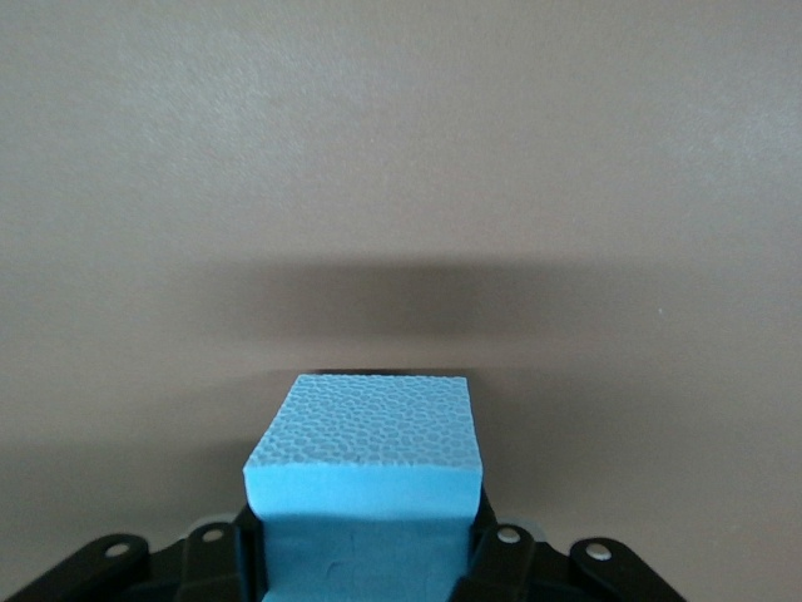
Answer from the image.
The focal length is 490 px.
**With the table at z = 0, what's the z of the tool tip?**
1.1 in

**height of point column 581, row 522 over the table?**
0.0 in

